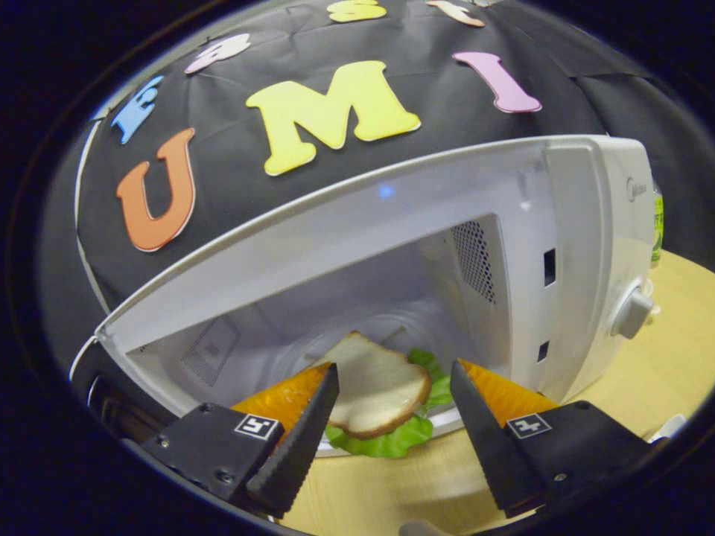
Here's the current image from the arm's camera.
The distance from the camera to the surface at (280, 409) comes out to 3.5 inches.
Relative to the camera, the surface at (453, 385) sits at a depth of 5.0 inches.
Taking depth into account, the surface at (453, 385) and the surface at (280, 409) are 4.2 inches apart.
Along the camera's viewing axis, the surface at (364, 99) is 16.7 inches out.
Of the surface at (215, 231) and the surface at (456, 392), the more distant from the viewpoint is the surface at (215, 231).
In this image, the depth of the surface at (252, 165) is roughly 18.0 inches.
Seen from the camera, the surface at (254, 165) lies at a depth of 18.0 inches.
